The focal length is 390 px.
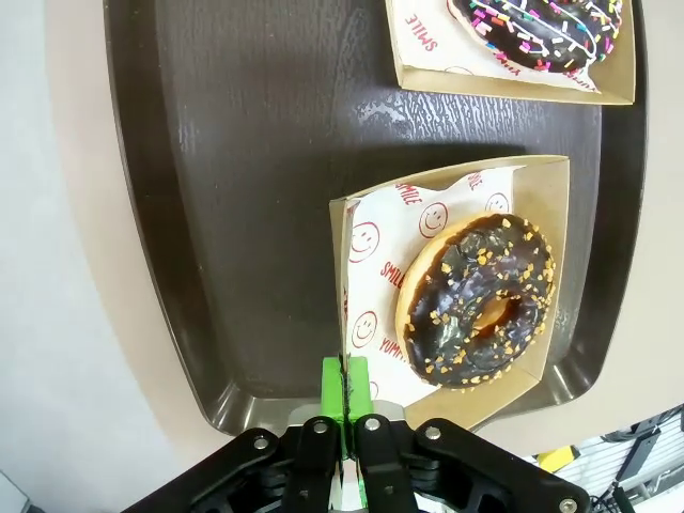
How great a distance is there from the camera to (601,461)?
55.2cm

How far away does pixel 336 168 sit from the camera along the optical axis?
0.20 metres

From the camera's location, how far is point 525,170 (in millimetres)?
181

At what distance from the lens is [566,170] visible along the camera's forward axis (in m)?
0.17

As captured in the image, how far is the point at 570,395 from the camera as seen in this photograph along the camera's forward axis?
241 mm

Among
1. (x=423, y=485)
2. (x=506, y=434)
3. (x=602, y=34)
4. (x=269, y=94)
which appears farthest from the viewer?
(x=506, y=434)

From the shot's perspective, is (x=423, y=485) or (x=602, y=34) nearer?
(x=423, y=485)

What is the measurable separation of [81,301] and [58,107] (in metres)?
0.14

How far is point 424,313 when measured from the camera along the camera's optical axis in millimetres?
161

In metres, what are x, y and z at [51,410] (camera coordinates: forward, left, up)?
(0.294, 0.294, -0.152)

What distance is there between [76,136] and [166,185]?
0.08 metres

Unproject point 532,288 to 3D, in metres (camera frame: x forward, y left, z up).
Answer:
(0.173, -0.093, -0.013)

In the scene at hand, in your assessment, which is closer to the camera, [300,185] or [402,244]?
[402,244]

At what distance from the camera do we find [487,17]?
13.4cm

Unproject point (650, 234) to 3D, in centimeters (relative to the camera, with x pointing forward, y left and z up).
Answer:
(21.4, -22.1, 1.9)

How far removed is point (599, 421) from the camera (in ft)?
0.94

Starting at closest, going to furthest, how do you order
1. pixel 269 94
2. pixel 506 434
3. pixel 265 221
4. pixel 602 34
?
pixel 602 34 < pixel 269 94 < pixel 265 221 < pixel 506 434

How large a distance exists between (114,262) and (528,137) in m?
0.27

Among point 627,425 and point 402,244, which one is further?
point 627,425

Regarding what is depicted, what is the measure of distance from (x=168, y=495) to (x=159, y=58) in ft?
0.66

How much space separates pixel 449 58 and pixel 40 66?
248 millimetres

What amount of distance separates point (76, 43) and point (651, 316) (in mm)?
455

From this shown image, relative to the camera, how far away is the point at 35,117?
18.4 cm
